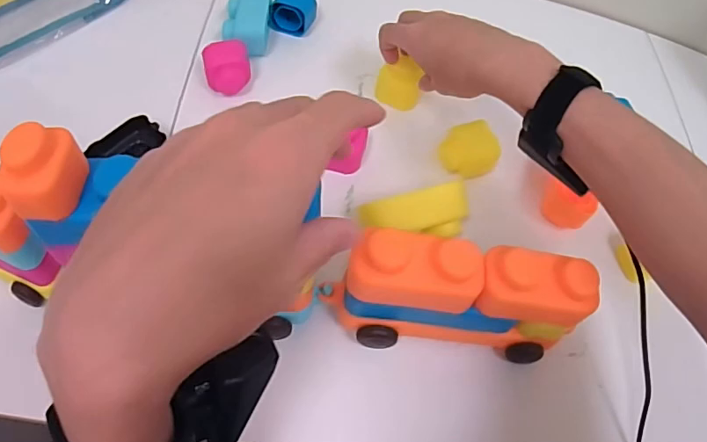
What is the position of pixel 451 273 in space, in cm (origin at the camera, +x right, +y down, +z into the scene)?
(6.3, 3.3, 34.5)

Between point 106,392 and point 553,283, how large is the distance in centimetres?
29.4

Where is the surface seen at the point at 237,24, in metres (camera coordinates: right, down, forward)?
(-0.119, -0.210, 0.532)

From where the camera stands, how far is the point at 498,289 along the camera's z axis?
1.137ft

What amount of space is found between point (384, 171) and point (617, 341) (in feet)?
0.882

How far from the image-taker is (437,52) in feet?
1.319

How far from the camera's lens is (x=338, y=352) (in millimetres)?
406

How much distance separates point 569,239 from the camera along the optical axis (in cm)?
48.7

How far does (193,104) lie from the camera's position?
518 millimetres

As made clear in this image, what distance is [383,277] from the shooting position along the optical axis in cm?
34.1

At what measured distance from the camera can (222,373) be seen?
0.214 metres

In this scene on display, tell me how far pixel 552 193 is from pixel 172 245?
1.411ft

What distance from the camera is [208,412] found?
211mm

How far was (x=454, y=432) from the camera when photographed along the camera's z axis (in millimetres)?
393

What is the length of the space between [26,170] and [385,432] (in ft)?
1.010

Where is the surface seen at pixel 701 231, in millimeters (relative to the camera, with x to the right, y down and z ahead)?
(194, -3, 258)
